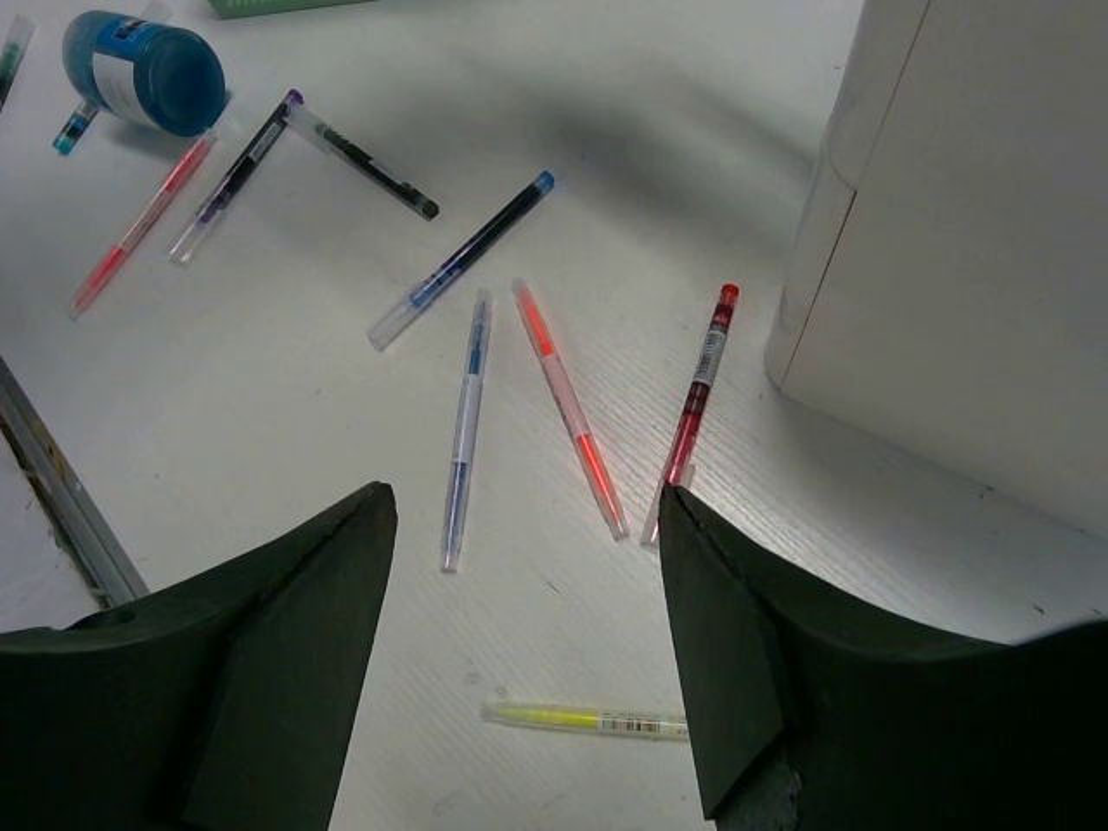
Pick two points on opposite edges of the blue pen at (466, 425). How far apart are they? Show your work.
Actual span ≈ 15.6 cm
Opposite edges: (447, 572), (484, 291)
Span in the image = √((484 - 447)² + (572 - 291)²) = 283 px
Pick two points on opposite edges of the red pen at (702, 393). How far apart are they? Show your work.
Actual span ≈ 14.1 cm
Opposite edges: (653, 545), (737, 287)
Span in the image = √((737 - 653)² + (545 - 287)²) = 271 px
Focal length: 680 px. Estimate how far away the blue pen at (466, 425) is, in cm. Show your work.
Depth = focal length × actual span / span in the image = 680 × 15.6 / 283 = 37.5 cm
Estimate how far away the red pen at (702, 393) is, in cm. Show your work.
Depth = focal length × actual span / span in the image = 680 × 14.1 / 271 = 35.4 cm
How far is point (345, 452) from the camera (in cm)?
36.4
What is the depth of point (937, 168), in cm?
17.6
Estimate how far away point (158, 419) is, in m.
0.391
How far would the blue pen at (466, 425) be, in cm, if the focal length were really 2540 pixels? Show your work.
Depth = focal length × actual span / span in the image = 2540 × 15.6 / 283 = 140.0 cm
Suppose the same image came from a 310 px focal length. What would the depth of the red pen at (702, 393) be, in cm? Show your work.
Depth = focal length × actual span / span in the image = 310 × 14.1 / 271 = 16.1 cm
